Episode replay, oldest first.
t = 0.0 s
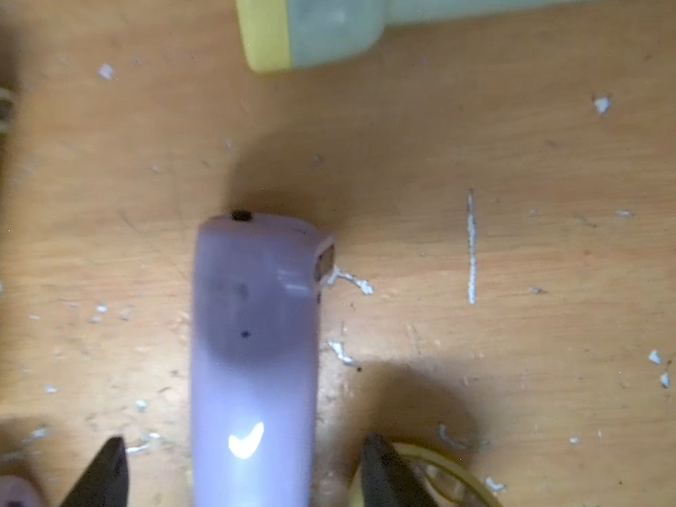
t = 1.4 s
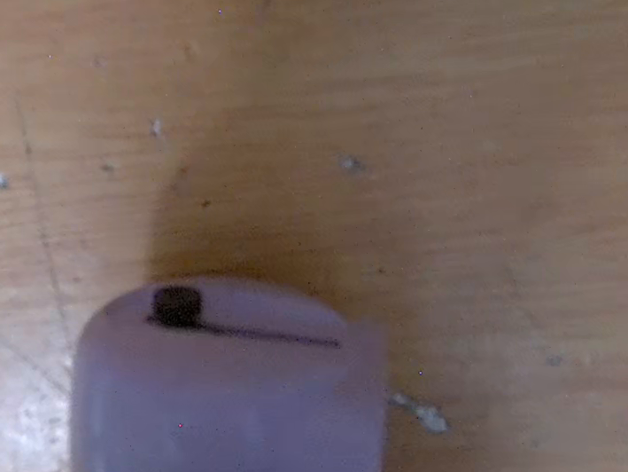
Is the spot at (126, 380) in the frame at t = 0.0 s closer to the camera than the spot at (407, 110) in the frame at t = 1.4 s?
No
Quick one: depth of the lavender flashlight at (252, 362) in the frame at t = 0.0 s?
Approx. 11.3 cm
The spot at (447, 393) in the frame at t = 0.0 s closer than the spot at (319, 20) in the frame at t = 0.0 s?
No
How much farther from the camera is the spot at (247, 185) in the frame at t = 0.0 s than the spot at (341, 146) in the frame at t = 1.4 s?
5.3 cm
